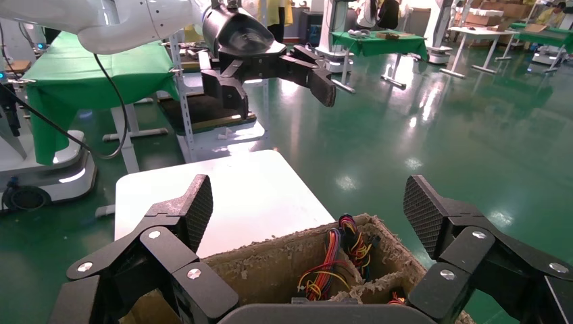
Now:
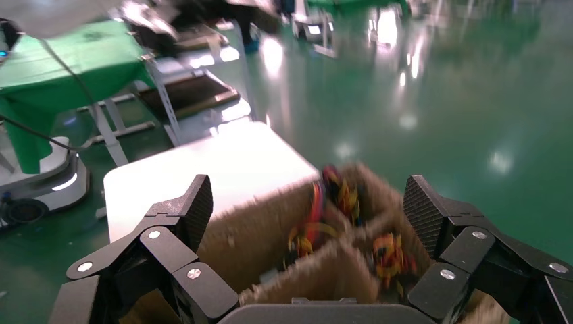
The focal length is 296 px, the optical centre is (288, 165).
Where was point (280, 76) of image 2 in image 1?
[294, 103]
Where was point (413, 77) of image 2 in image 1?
[423, 121]
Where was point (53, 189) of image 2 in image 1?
[59, 180]
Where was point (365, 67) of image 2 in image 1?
[378, 104]
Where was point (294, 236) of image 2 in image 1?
[304, 279]
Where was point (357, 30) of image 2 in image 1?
[375, 68]
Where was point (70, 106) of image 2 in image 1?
[96, 106]
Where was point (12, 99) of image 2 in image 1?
[43, 91]
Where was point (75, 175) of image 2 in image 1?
[83, 170]
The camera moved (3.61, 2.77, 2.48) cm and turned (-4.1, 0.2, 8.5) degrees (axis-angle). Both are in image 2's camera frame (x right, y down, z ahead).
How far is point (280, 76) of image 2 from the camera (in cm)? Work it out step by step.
Same point in image 1: (294, 103)
Lens distortion: small
With the camera's turn undone = (294, 103) rotated by (4.1, -0.2, -8.5) degrees = (282, 80)
Disparity in y = 80 - 76 = 4 px, too small to triangulate
Estimated depth ≈ 335.2 cm
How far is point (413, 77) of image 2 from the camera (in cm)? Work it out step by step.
Same point in image 1: (423, 121)
Lens distortion: small
With the camera's turn undone = (423, 121) rotated by (4.1, -0.2, -8.5) degrees = (414, 79)
Disparity in y = 79 - 77 = 2 px, too small to triangulate
Estimated depth ≈ 310.1 cm
